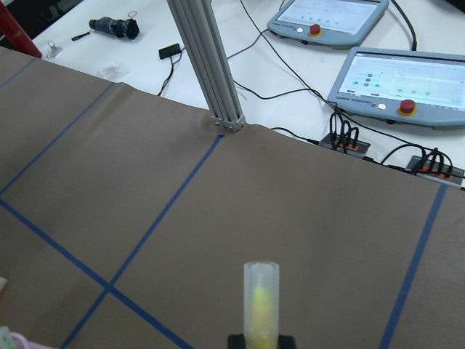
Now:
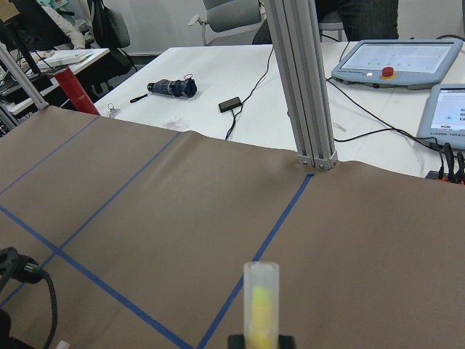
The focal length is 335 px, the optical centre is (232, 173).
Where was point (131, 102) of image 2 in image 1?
[72, 40]
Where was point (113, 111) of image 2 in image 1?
[54, 50]
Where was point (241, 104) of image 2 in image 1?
[180, 51]
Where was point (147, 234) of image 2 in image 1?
[76, 185]
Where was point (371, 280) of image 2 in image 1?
[249, 229]
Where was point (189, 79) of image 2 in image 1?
[131, 20]
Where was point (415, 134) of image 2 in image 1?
[326, 96]
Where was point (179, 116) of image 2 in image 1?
[119, 61]
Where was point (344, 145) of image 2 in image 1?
[266, 103]
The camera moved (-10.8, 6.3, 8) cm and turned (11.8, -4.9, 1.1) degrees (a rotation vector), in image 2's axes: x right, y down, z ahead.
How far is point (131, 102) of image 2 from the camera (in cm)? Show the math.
Match in image 1: (72, 40)
Lens distortion: small
Corrected for the turn = (72, 40) rotated by (-11.8, 4.9, -1.1) degrees = (112, 120)
Shift in x = 112 − 131 = -19 px
Pixels from centre = 112 − 232 = -120 px
Depth = (focal length × move right − pixels from centre × move ahead) / shift = (335 × (-10.8) − (-120) × 8) / (-19) = (-3618 − (-960)) / (-19) = -2658 / (-19) = 139.9 cm
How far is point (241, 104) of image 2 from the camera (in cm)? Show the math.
Match in image 1: (180, 51)
Lens distortion: small
Corrected for the turn = (180, 51) rotated by (-11.8, 4.9, -1.1) degrees = (209, 126)
Shift in x = 209 − 241 = -32 px
Pixels from centre = 209 − 232 = -23 px
Depth = (focal length × move right − pixels from centre × move ahead) / shift = (335 × (-10.8) − (-23) × 8) / (-32) = (-3618 − (-184)) / (-32) = -3434 / (-32) = 107.3 cm
